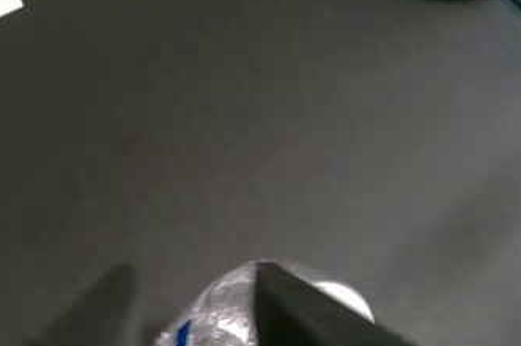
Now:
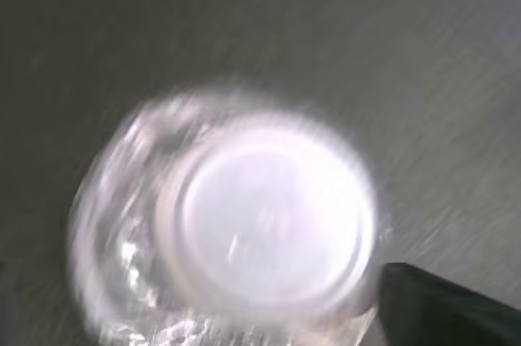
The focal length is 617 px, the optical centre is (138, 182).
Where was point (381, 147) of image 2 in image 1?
[324, 271]
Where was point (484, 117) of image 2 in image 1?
[390, 253]
